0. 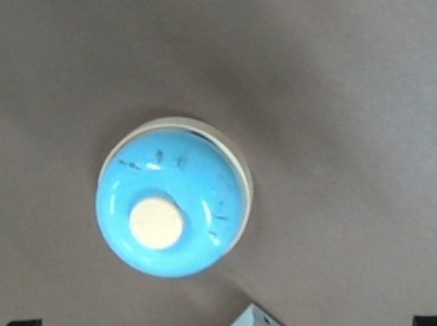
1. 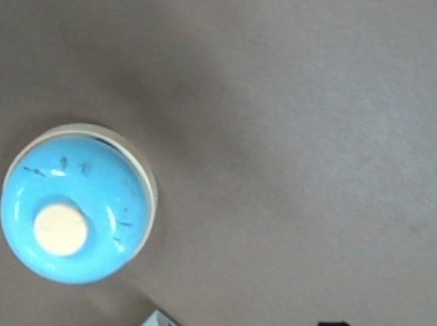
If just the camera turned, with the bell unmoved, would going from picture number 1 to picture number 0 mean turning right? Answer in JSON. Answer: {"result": "no"}
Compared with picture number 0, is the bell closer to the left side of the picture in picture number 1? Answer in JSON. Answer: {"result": "yes"}
